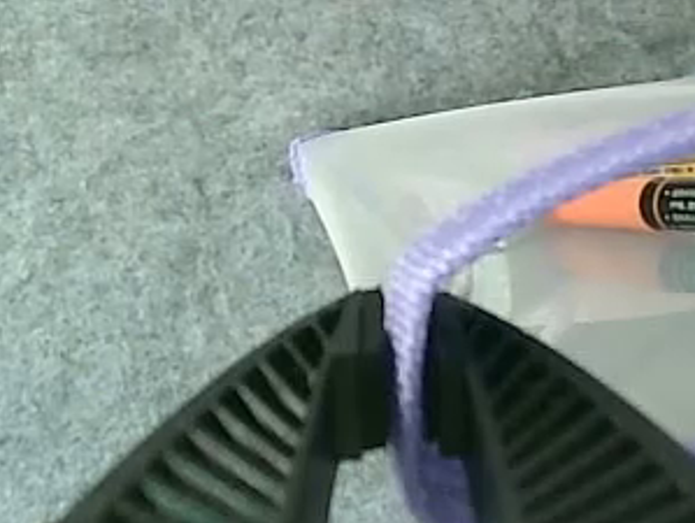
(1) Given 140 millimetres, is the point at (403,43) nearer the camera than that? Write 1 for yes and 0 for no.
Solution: 0
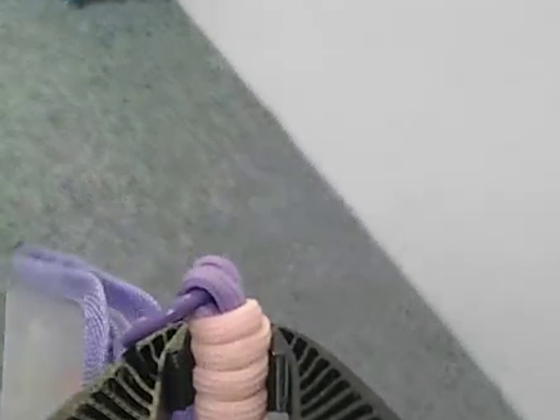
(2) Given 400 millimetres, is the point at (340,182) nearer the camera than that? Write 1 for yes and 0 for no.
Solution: 0
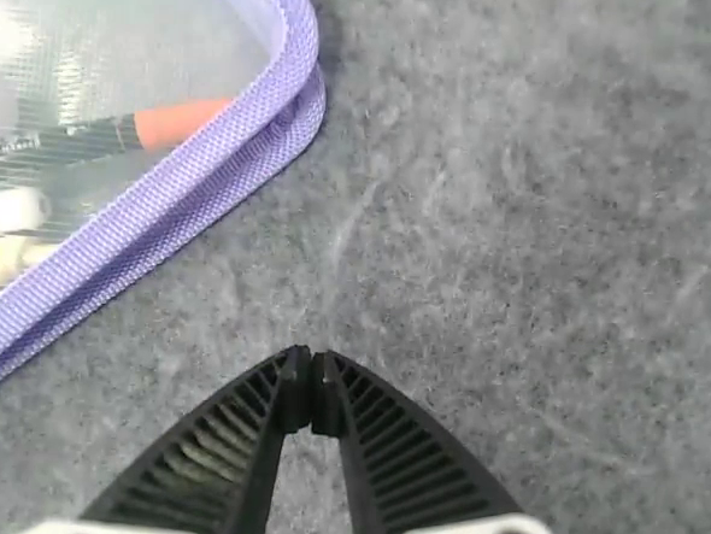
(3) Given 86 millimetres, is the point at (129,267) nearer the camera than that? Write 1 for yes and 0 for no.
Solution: 0
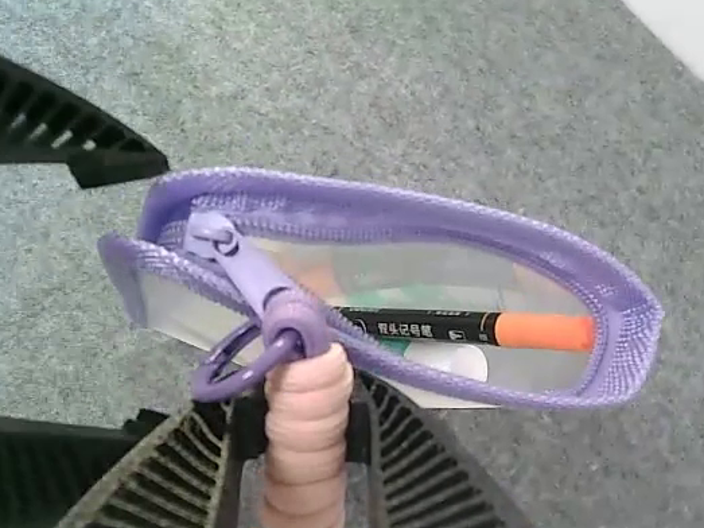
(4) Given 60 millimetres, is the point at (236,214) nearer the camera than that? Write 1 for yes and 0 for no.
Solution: 0
